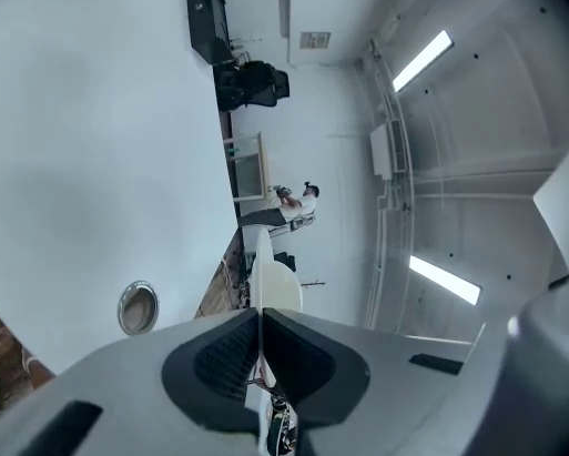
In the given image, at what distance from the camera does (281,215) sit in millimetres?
2302

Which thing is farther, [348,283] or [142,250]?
[348,283]

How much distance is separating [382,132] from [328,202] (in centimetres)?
161.3

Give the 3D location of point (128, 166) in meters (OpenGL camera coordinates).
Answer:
(-0.177, 0.072, -0.137)

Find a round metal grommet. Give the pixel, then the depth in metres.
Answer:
(138, 307), 0.136 metres

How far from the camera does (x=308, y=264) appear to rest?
11.130ft

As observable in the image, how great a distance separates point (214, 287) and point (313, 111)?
141.91 inches

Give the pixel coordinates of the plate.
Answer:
[270, 267]

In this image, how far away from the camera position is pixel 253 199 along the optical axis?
2.344 metres

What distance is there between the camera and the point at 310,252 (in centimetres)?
336.1

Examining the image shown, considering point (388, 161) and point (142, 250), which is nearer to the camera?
point (142, 250)

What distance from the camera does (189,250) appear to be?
0.267m

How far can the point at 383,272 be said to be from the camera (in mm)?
2980

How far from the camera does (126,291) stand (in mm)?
125

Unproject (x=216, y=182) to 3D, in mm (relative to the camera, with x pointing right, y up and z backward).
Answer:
(-184, 127, -430)

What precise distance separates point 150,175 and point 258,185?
10.165ft

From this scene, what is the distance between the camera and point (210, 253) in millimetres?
358

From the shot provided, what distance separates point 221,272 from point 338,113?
367.7 centimetres

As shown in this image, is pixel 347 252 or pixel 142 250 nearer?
pixel 142 250
